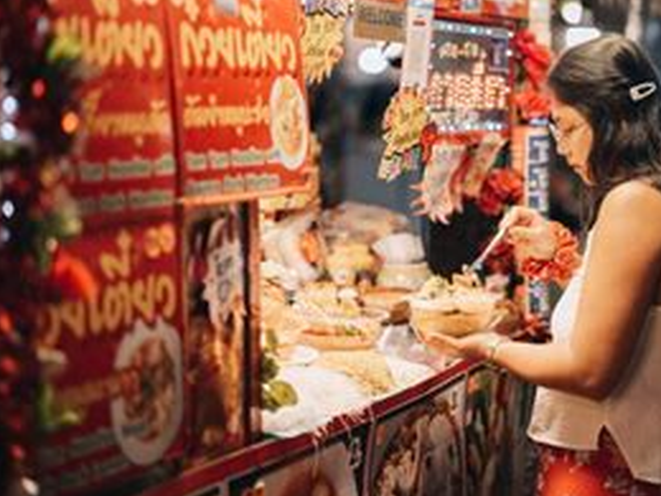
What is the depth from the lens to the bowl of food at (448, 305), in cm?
430.9
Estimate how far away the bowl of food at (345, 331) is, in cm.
455.9
